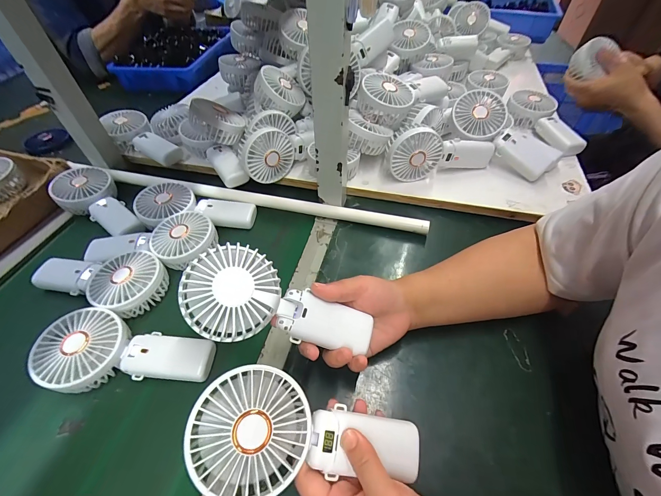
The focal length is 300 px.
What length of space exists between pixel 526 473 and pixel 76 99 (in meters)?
0.765

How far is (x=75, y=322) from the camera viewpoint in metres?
0.348

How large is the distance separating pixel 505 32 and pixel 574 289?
0.921 m

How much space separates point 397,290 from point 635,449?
0.200m

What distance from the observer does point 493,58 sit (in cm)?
82.2

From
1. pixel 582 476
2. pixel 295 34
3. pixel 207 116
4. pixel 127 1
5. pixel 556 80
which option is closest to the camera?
pixel 582 476

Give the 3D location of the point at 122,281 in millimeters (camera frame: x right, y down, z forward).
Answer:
(-261, 41, 382)

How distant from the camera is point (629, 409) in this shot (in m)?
0.211

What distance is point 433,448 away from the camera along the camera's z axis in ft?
0.954

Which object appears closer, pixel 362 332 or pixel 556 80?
pixel 362 332

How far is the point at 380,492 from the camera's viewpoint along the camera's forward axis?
210 mm

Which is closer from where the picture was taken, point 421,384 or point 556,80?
point 421,384

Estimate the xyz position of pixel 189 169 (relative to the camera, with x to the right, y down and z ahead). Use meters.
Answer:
(-0.263, -0.146, 0.567)

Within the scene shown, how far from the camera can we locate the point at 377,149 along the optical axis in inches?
19.74

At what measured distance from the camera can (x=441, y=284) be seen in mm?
340

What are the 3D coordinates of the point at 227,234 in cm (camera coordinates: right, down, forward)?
(-16.7, -2.2, 49.1)

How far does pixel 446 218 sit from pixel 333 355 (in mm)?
314

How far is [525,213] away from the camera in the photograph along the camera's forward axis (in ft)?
1.530

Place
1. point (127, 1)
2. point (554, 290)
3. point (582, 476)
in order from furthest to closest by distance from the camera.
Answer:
point (127, 1), point (554, 290), point (582, 476)

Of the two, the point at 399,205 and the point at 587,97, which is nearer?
the point at 399,205

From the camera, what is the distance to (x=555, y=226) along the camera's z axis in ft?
1.074

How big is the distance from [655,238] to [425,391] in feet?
0.767

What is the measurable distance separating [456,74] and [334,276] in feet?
2.157
